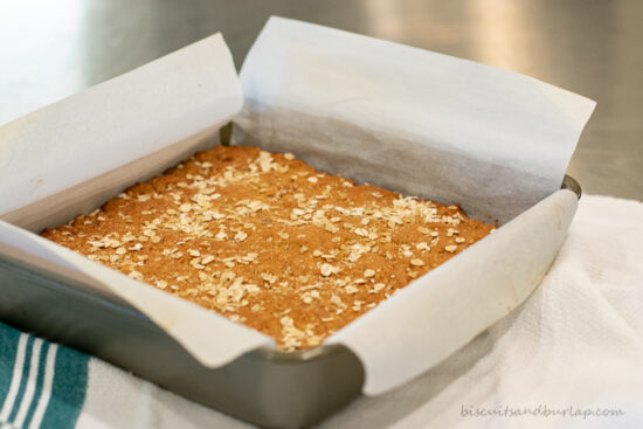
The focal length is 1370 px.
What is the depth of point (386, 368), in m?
0.691
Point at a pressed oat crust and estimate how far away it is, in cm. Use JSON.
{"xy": [270, 242], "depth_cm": 85.3}
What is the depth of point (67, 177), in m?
0.896
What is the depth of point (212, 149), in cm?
100.7
